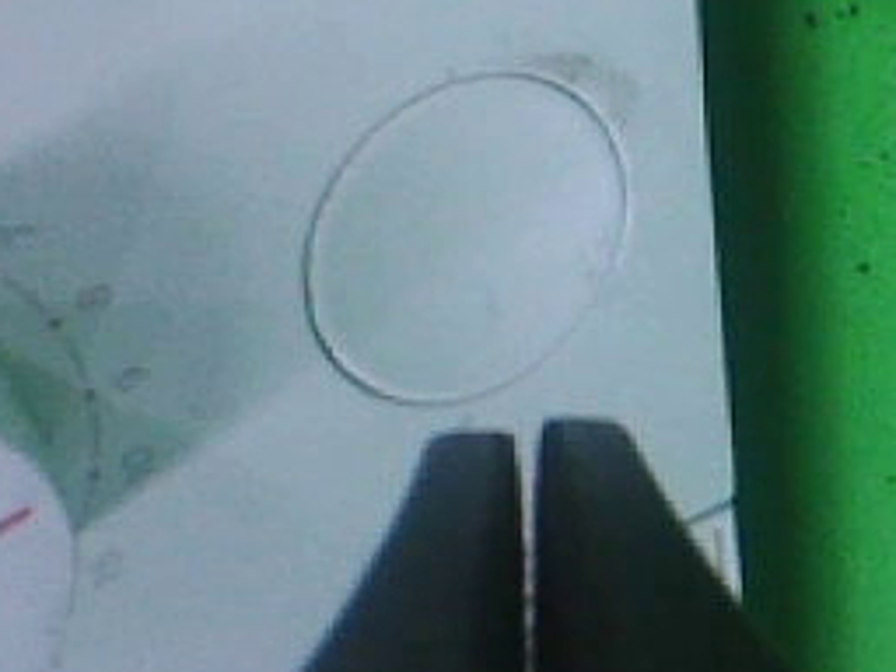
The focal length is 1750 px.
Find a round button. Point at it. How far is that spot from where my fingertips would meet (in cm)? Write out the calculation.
Where the fingertips would meet: pixel (492, 556), depth: about 12.0 cm
Round button: pixel (463, 239), depth: about 16.6 cm
Ahead = object depth - fingertip depth = 16.6 - 12.0 = 4.6 cm
Right of the fingertips: about -0.3 cm
Down from the fingertips: about -1.8 cm
Straight-line distance = sqrt(ahead^2 + right^2 + down^2) = sqrt(4.6^2 + (-0.3)^2 + (-1.8)^2) = 4.9 cm
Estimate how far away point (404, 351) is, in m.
0.17
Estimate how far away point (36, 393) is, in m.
0.15
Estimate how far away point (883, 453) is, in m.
0.20
